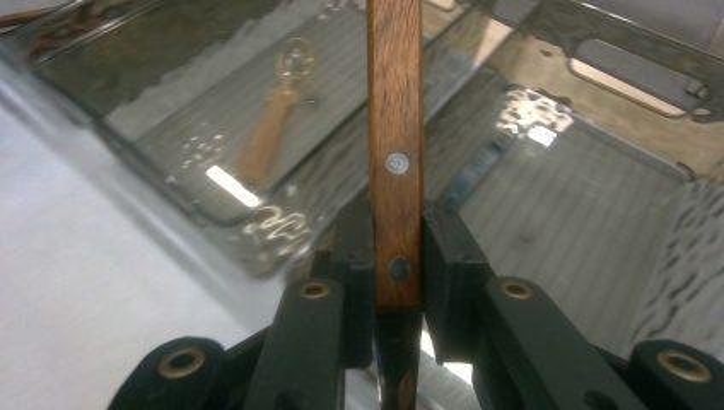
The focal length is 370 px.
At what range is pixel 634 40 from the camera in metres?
0.232

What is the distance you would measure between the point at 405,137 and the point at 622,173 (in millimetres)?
251

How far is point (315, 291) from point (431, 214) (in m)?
0.036

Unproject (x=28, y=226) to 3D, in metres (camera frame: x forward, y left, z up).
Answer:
(0.231, 0.209, -0.013)

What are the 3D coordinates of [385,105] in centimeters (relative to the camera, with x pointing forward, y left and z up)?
(8.9, -0.6, 2.4)

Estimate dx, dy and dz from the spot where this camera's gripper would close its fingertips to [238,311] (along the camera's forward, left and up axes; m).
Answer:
(0.098, 0.079, -0.054)

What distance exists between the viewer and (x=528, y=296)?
67 millimetres

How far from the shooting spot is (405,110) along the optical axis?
8.9 cm

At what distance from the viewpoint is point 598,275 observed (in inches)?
8.97

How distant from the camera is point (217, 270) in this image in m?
0.222

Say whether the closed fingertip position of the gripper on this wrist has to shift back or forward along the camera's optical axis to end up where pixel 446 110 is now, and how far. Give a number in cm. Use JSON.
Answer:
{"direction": "forward", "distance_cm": 8.4}

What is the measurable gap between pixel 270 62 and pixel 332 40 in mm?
59

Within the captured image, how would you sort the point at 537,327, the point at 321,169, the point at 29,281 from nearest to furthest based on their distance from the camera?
the point at 537,327, the point at 321,169, the point at 29,281

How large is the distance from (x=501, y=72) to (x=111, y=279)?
0.926ft

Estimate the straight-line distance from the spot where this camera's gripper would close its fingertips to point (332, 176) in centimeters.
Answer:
10.0

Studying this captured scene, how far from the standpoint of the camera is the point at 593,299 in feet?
0.723

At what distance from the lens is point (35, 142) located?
263 mm

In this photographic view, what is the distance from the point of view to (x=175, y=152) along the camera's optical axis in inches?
10.26

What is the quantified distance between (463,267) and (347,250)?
0.077ft

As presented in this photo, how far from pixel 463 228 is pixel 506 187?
189 mm

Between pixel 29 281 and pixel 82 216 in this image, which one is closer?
pixel 29 281

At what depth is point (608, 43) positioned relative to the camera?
24.3 cm

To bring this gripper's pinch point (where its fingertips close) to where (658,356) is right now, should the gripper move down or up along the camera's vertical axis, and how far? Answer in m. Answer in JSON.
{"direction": "down", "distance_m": 0.017}

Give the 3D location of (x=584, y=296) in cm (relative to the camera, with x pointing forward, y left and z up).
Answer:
(22.1, -13.4, -5.5)

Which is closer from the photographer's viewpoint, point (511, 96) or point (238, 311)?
point (238, 311)

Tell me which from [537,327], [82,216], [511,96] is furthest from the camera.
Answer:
[511,96]

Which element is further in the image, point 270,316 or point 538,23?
point 538,23
